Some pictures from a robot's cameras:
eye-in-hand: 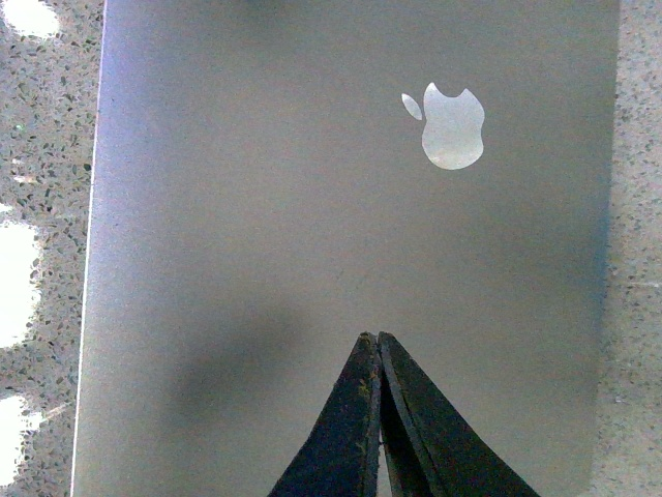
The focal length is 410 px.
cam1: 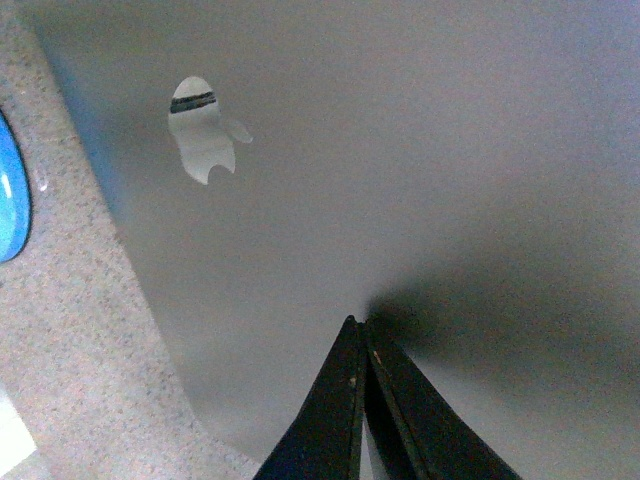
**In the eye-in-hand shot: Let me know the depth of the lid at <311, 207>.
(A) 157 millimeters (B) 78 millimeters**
A

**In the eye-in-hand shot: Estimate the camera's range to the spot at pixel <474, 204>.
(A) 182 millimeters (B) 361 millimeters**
A

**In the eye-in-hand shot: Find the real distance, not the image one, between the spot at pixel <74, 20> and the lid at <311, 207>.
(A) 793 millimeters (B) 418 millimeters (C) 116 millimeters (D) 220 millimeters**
C

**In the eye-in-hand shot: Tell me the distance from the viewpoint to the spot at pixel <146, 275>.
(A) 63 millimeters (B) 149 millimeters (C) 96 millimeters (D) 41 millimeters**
B

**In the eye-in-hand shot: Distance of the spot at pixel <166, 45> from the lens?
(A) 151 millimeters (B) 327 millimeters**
A

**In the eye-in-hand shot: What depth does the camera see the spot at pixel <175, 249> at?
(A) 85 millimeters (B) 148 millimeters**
B

